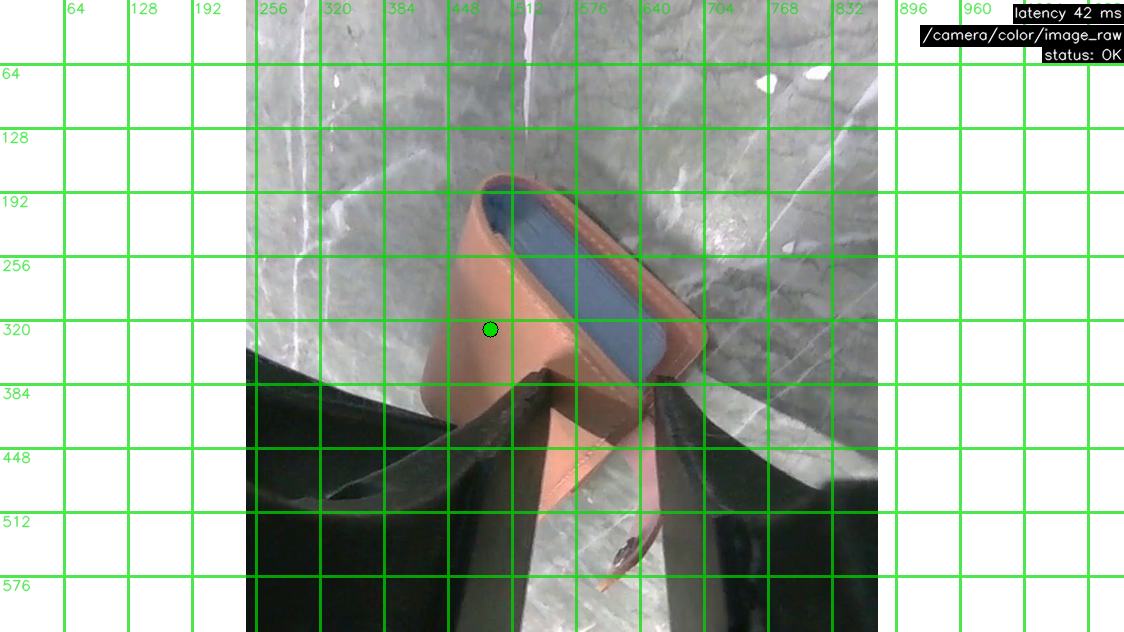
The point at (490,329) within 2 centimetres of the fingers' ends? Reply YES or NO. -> NO
